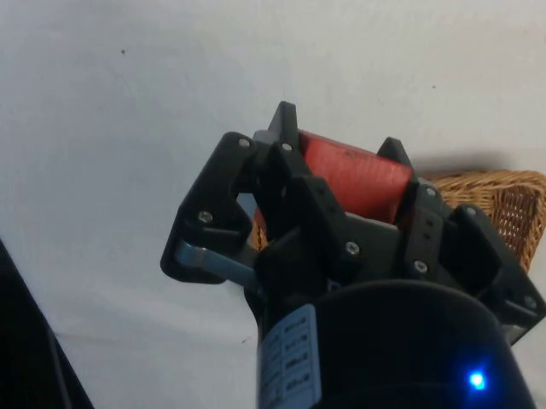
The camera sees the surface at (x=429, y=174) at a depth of 54.5 cm.
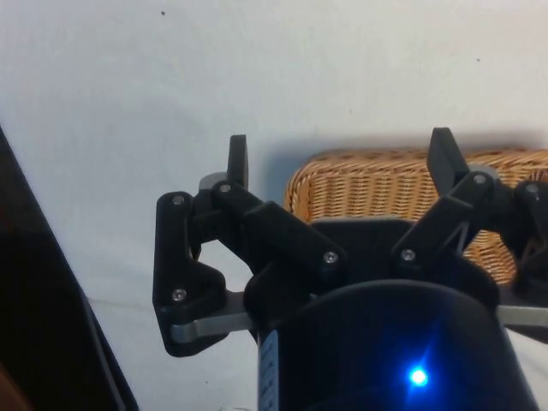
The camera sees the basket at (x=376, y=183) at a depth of 54.7 cm.
